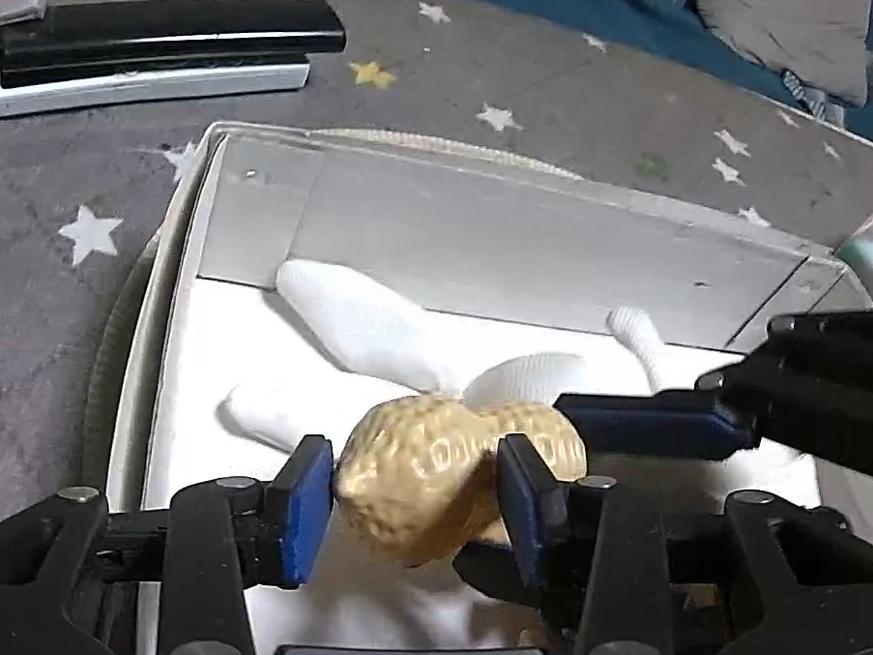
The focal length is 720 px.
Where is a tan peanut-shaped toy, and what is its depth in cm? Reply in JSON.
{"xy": [419, 461], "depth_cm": 14.8}
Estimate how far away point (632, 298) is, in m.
0.287
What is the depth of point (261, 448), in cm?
21.8
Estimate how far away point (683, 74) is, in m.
0.550
